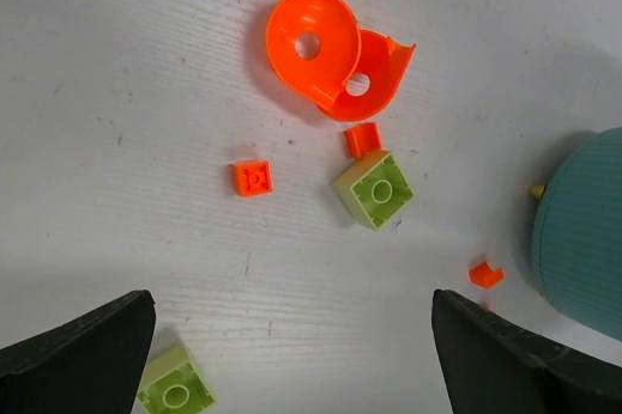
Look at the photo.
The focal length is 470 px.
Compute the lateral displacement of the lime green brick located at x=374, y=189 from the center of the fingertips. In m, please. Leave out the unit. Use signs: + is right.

0.042

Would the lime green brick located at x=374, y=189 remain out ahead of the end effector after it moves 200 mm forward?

Nope.

